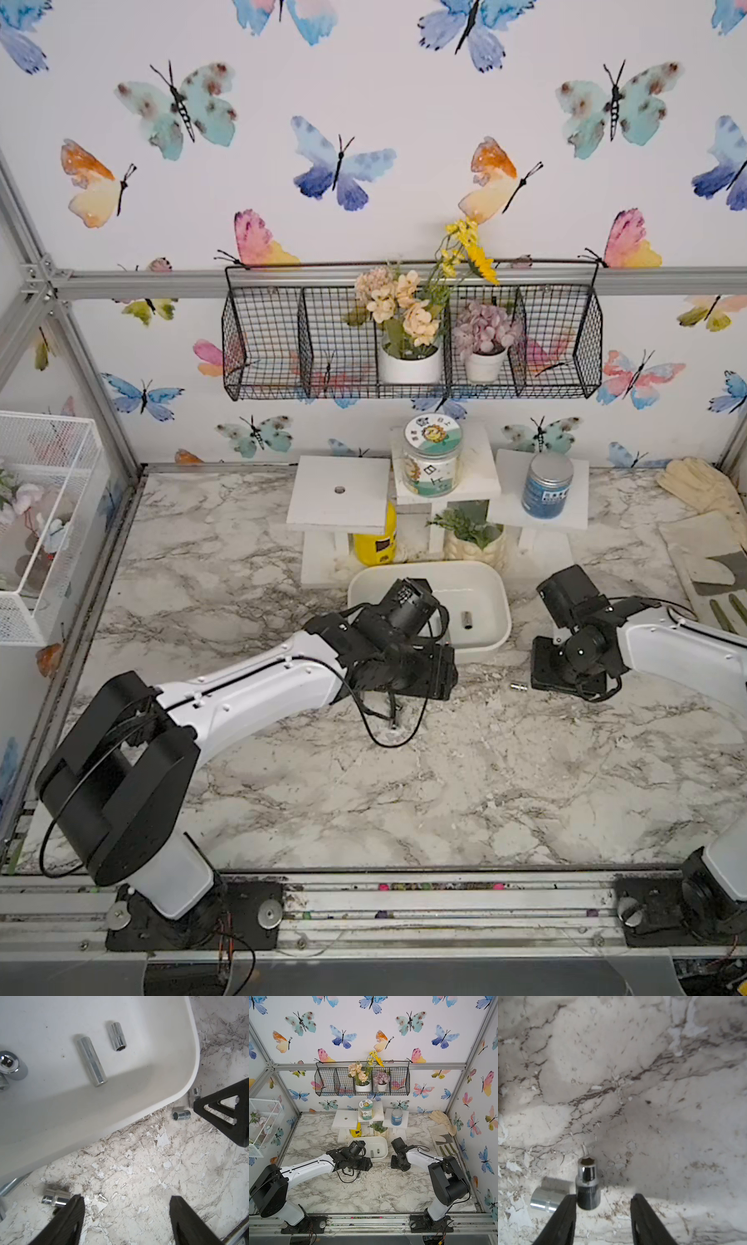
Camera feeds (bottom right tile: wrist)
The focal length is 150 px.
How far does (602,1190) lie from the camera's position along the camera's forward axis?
4.20 inches

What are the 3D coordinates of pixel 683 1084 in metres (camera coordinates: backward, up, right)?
(-0.089, 0.018, 0.033)

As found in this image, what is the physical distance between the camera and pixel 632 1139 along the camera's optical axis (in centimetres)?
9.7

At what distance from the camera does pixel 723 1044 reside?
8.4 cm

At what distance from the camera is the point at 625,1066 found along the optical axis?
86mm

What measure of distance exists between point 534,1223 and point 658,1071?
0.147 meters

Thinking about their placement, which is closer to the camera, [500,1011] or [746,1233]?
[500,1011]

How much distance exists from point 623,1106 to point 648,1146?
0.029 m

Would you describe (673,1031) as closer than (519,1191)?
Yes

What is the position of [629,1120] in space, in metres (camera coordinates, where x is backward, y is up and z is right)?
(-0.093, 0.000, 0.003)

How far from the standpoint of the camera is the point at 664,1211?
11.0 centimetres

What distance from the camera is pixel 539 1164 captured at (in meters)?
0.102

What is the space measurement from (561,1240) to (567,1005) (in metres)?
0.116

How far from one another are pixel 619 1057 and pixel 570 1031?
0.031m

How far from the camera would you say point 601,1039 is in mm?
82

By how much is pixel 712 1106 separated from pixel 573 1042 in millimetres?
86

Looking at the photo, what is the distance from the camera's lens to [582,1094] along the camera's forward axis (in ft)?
0.294

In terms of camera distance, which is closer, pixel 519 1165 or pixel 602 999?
pixel 602 999

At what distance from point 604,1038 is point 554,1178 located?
9.5 centimetres

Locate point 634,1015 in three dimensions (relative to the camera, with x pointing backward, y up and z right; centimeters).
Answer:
(-8.0, 5.1, 0.6)

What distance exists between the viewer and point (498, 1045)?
8.1cm
